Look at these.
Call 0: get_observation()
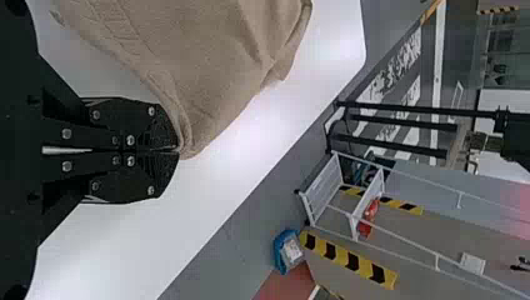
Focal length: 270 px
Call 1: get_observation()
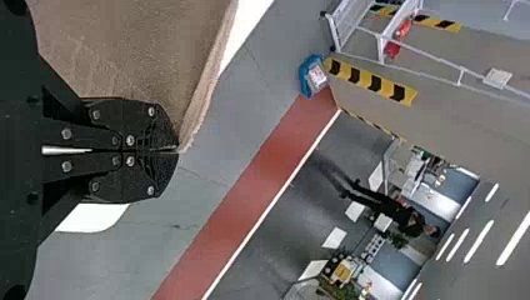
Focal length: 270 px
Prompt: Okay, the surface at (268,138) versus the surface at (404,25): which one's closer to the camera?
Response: The surface at (404,25).

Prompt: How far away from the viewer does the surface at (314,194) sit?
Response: 3.99 m.

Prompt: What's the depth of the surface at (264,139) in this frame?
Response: 2.31 m.

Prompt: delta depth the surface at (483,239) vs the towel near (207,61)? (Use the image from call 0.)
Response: 1.46 m.

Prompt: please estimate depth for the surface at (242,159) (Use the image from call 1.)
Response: 2.20 m.

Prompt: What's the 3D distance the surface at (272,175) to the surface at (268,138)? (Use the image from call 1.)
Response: 0.53 m.

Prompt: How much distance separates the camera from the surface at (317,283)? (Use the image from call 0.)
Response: 2.69 m.

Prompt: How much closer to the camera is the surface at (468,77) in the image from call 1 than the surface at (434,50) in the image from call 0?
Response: 2.73 m.

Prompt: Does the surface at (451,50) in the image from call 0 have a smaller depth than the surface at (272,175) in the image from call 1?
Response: No.

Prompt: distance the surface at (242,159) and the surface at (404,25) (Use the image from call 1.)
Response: 1.55 m.

